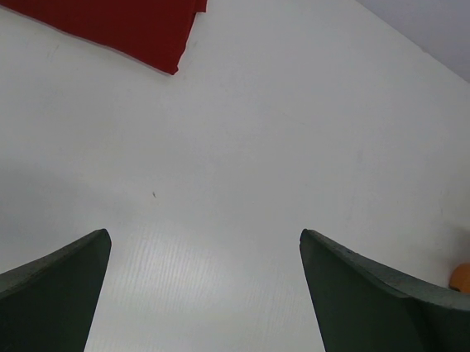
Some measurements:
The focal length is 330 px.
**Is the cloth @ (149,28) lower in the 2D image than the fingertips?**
no

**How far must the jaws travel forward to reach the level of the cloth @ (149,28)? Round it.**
about 31 cm

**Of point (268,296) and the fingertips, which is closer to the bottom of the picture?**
point (268,296)

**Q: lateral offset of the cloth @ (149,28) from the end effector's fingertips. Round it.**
6 cm left

